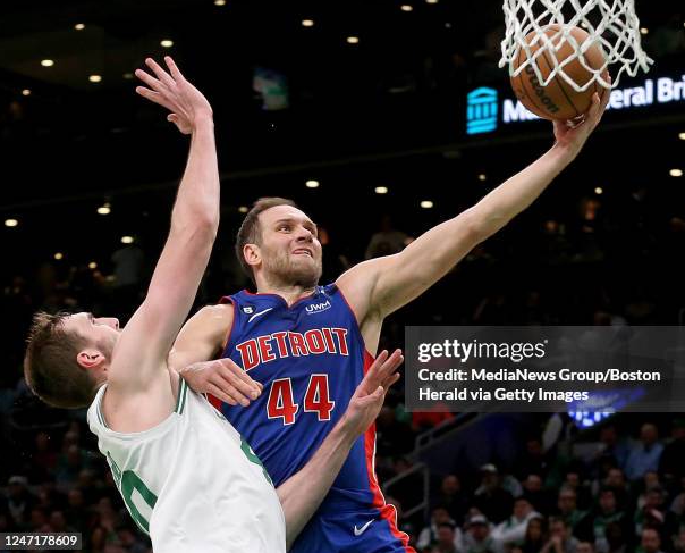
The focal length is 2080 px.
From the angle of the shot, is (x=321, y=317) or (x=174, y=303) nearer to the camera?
(x=174, y=303)

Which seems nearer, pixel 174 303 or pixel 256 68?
pixel 174 303

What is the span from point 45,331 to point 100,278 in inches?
746

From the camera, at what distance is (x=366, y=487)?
6.46 meters

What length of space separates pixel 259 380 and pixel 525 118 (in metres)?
13.9

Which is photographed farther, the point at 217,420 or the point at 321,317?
the point at 321,317

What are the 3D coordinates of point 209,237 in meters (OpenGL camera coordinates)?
(-0.34, 0.10, -5.29)

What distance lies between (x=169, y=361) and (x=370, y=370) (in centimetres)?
76

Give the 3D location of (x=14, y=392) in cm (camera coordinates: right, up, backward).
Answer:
(-353, -124, -2237)

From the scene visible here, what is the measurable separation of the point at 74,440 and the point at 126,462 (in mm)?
15623

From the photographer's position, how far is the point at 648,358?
1743 cm

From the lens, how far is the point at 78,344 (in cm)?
565

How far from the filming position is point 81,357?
221 inches

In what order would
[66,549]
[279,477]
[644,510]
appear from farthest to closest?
[66,549] → [644,510] → [279,477]

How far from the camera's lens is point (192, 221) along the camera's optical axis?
529 centimetres

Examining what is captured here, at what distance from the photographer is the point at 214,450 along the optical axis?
5.38 m

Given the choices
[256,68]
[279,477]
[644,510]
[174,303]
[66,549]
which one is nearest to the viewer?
[174,303]

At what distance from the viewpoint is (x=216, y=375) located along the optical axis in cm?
551

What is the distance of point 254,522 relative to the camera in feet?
17.4

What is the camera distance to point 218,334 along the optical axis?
6699 millimetres

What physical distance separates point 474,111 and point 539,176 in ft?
48.4

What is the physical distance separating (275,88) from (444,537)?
9.52 metres

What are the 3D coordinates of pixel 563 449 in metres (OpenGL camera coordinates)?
(1.87, -1.46, -17.64)
